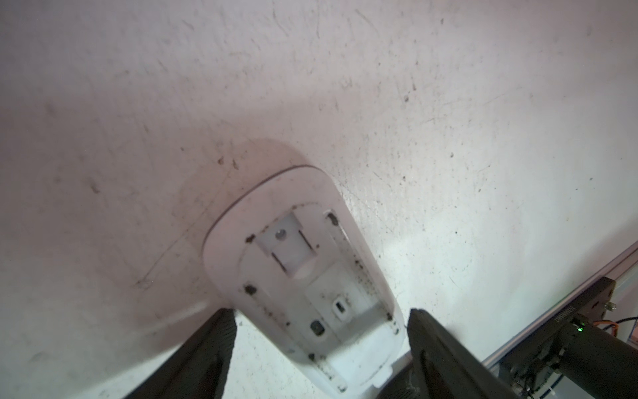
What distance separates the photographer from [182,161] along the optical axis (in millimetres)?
77

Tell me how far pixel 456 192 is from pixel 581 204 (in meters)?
0.17

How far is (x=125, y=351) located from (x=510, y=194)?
22.8 cm

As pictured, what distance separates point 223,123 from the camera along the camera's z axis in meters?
0.08

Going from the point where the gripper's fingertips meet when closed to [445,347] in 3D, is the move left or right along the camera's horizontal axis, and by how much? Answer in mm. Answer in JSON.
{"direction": "right", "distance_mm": 40}

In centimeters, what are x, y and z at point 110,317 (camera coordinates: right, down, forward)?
(-7.8, 4.2, 8.2)

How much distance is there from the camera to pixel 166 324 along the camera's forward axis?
0.299 feet

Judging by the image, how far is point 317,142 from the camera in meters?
0.09

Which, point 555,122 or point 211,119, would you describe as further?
point 555,122

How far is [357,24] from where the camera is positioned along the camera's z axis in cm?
8.5

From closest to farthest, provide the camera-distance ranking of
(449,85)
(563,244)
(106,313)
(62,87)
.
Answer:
(62,87) < (106,313) < (449,85) < (563,244)

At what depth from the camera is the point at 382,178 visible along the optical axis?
111mm

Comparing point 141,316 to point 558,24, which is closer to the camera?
point 141,316

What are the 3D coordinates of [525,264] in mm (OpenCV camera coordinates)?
(177, 55, 192)

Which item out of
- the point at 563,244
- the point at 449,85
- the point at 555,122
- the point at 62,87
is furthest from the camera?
the point at 563,244

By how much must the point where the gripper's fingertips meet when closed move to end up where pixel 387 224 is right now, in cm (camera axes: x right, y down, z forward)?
(3.6, -3.6, 2.5)

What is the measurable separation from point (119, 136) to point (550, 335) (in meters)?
0.39

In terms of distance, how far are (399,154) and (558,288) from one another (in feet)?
0.89

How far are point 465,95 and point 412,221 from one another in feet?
0.22

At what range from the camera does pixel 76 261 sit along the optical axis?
0.07 metres

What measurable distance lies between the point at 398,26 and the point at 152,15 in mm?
87

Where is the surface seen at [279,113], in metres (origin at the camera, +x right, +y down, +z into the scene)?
(-0.015, -0.029, 0.084)

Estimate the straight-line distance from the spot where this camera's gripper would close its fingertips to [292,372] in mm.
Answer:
52

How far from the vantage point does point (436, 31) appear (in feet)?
0.32

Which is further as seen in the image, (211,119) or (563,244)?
(563,244)

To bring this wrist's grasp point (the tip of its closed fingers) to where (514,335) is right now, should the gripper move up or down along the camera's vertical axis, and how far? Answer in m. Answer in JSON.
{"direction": "down", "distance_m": 0.082}

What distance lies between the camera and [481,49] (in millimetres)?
111
